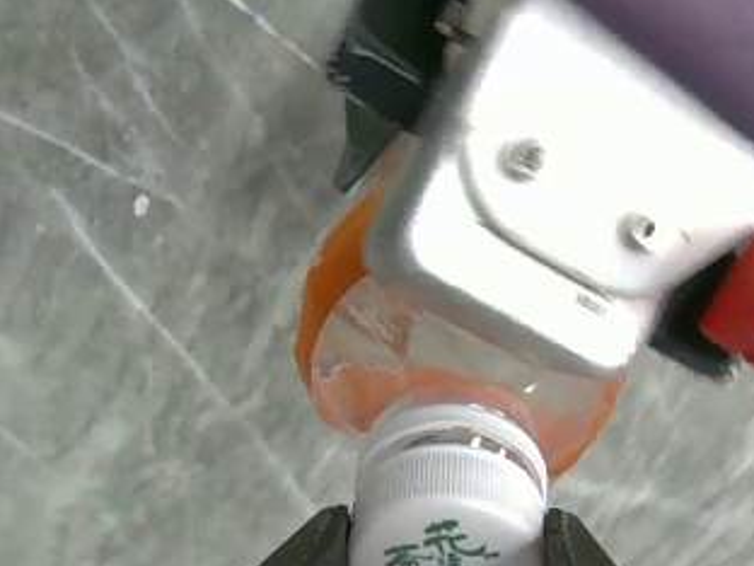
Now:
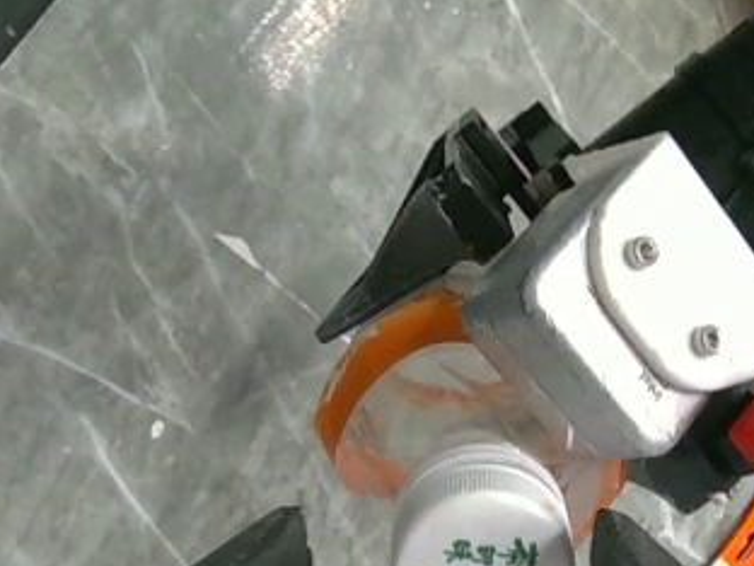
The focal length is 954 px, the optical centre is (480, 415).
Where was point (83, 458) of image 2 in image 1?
[60, 237]
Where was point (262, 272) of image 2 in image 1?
[252, 15]
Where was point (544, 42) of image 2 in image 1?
out of view
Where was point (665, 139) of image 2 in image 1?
moved
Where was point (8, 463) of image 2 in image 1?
out of view
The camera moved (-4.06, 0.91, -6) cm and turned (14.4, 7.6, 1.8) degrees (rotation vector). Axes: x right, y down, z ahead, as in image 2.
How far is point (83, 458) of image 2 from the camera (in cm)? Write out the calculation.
Same point in image 1: (60, 237)
Lens distortion: small
With the camera's turn undone = (60, 237) rotated by (-14.4, -7.6, -1.8) degrees = (-97, 491)
Shift in x = -97 - 83 = -180 px
Pixels from centre = -97 - 480 = -577 px
Depth = (focal length * move right - pixels from centre * move ahead) / shift = (954 * (-4.06) - (-577) * (-6)) / (-180) = (-3873.24 - 3462) / (-180) = -7335.24 / (-180) = 40.8 cm
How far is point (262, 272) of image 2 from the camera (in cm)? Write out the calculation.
Same point in image 1: (252, 15)
Lens distortion: small
With the camera's turn undone = (252, 15) rotated by (-14.4, -7.6, -1.8) degrees = (125, 274)
Shift in x = 125 - 262 = -137 px
Pixels from centre = 125 - 480 = -355 px
Depth = (focal length * move right - pixels from centre * move ahead) / shift = (954 * (-4.06) - (-355) * (-6)) / (-137) = (-3873.24 - 2130) / (-137) = -6003.24 / (-137) = 43.8 cm
